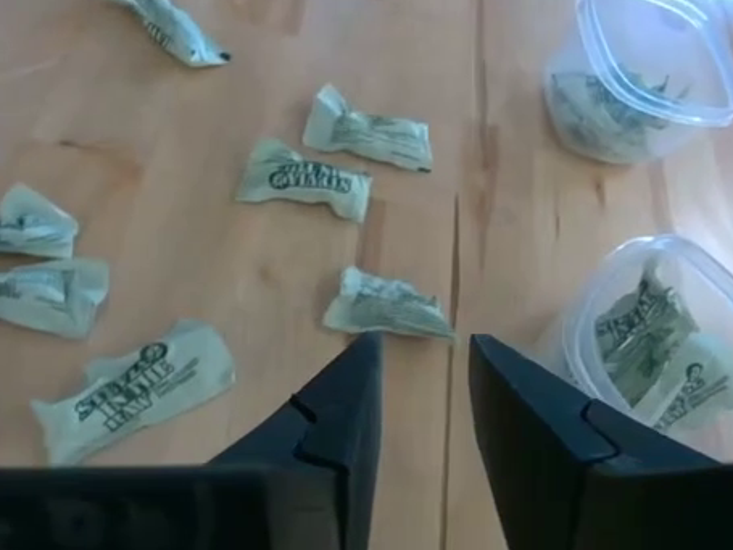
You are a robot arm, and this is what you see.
What width must the gripper clear to close on the small wrapper, in centimeters? Return JSON.
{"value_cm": 2.1}
Tell me the actual length of the small wrapper. Measure in centimeters. Return JSON.
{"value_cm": 4.6}
